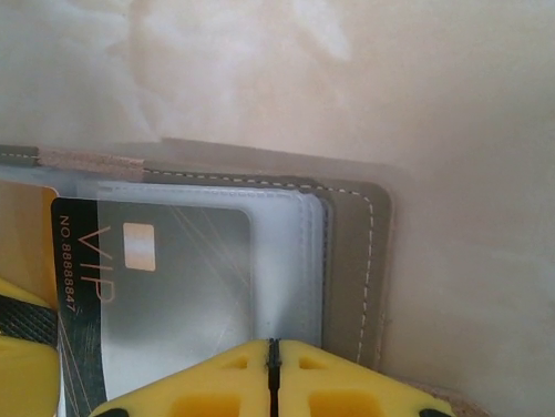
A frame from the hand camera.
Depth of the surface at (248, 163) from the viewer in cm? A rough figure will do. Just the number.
10
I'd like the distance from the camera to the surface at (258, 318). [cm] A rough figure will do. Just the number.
9
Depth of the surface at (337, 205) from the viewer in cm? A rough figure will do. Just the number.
9
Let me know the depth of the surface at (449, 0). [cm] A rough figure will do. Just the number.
8
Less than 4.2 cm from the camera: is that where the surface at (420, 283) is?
no
